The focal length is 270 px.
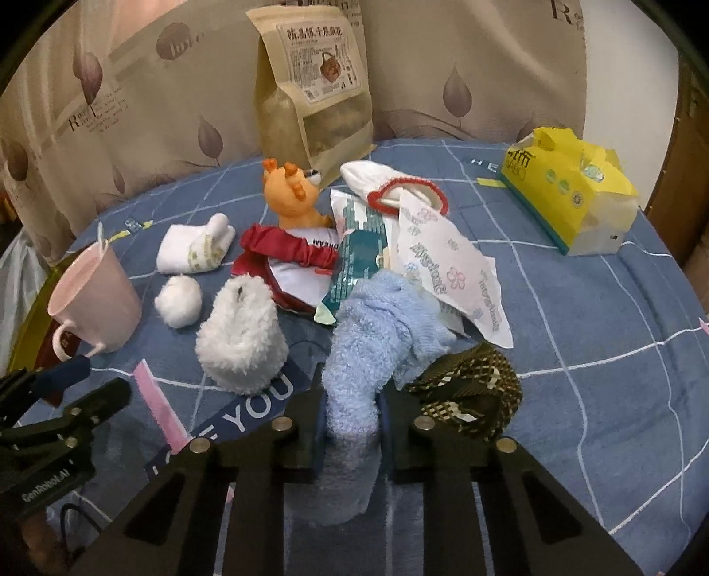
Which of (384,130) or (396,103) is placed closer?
(396,103)

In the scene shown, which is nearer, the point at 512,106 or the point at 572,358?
the point at 572,358

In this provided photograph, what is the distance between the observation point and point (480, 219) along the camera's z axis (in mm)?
244

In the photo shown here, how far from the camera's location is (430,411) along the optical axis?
12.1 centimetres

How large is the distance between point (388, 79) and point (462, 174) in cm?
20.7

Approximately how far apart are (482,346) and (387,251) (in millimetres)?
79

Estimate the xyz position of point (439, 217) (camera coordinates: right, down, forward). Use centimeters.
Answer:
(5.9, -5.6, 17.3)

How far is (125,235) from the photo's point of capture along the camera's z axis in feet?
1.11

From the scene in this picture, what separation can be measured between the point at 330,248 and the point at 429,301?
10.4 cm

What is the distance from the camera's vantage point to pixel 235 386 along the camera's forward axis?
14.2cm

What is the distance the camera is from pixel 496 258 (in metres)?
0.21

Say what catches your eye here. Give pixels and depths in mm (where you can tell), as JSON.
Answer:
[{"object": "blue sock", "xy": [377, 328], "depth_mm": 104}, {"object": "tabletop", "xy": [621, 337]}]

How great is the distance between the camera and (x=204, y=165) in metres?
0.44

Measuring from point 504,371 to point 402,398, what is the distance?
6.7cm

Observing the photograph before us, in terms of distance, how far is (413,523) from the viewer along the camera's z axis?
99mm

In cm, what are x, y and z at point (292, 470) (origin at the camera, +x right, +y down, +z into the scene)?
(-1.7, 4.6, 6.2)

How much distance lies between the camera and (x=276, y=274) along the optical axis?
0.588ft

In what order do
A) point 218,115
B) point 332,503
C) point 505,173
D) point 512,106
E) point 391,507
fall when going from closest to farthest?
point 332,503
point 391,507
point 505,173
point 512,106
point 218,115
